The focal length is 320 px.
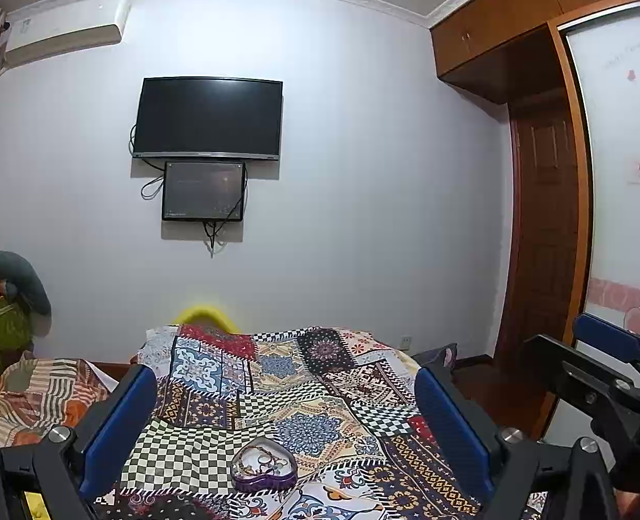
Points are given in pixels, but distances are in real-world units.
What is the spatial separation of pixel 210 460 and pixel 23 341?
4.995 ft

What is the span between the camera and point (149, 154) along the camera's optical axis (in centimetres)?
130.5

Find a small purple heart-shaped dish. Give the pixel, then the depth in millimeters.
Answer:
(265, 468), 398 millimeters

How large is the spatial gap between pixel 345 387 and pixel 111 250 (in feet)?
4.34

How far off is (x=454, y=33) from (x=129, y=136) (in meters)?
2.07

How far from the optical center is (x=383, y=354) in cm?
93.0

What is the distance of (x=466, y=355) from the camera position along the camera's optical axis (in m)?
2.17

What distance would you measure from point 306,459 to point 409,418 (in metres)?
0.25

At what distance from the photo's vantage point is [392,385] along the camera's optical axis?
0.80 metres

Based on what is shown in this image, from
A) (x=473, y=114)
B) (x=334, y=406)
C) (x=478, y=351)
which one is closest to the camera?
(x=334, y=406)

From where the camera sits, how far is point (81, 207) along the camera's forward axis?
1.27 metres

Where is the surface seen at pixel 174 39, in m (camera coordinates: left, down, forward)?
(0.757, -1.247, 1.309)

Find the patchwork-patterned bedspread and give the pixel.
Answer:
[322, 519]

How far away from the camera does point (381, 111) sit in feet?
5.65

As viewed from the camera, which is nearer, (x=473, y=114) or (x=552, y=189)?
(x=552, y=189)

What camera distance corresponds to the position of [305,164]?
162.1 centimetres

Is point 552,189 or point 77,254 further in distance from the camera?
point 552,189

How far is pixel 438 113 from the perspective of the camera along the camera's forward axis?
1.85m

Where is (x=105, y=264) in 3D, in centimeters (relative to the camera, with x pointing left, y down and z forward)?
(108.2, 0.8, 135.0)
